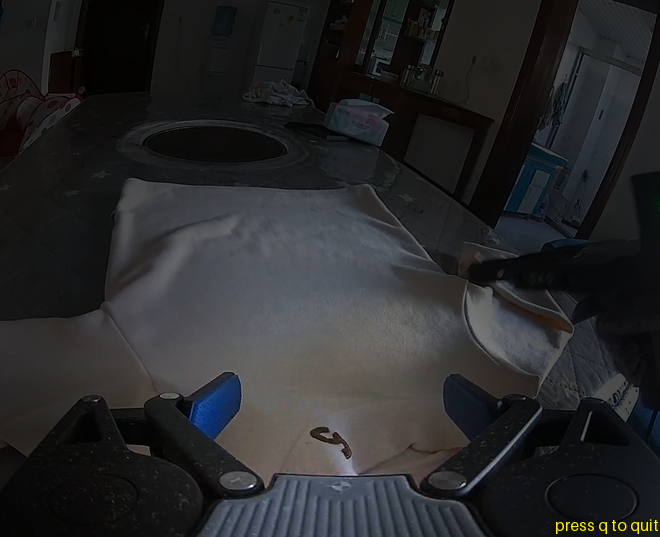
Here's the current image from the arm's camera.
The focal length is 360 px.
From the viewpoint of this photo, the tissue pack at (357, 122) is 68.5cm away.
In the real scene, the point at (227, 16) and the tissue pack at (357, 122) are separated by 395.7cm, point to point.
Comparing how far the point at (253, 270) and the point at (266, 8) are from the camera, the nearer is the point at (253, 270).
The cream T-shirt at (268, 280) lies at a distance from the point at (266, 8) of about 423.6cm.
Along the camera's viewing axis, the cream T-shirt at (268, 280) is 25.4cm out.
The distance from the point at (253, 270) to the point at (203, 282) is 4.0cm.
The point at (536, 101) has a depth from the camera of 182.2cm.
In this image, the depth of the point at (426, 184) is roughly 57.6cm.
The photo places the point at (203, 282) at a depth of 23.4cm.
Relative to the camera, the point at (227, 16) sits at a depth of 331.0cm.
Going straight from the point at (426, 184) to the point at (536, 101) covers 192.7cm.
